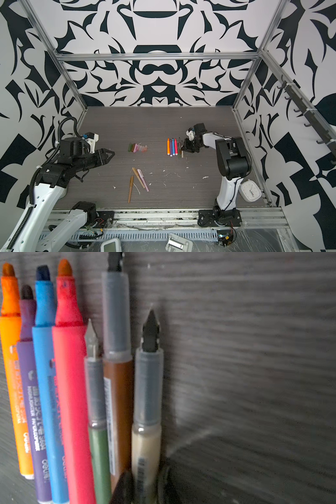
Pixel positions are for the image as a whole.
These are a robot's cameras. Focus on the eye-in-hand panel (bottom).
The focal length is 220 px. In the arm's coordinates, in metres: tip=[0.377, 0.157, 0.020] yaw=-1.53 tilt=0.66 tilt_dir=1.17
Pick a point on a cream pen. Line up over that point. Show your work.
Cream pen: pixel (145, 450)
Going straight down, the gripper lands at: (144, 481)
Offset right in the image ≈ 0.004 m
Offset up in the image ≈ 0.019 m
Image right, in the arm's axes = (cos(yaw), sin(yaw)) = (cos(-1.53), sin(-1.53)) = (0.041, -0.999)
Image up, in the arm's axes = (-sin(yaw), cos(yaw)) = (0.999, 0.041)
Move = offset right * image right + offset up * image up = 0.004 * (0.041, -0.999) + 0.019 * (0.999, 0.041) = (0.019, -0.003) m
Target = tip + move = (0.377, 0.157) + (0.019, -0.003) = (0.396, 0.154) m
Distance to move = sqrt(0.019^2 + (-0.003)^2) = 0.019 m
Lined up to begin with (within 0.02 m)? 0.019 < 0.02, so yes
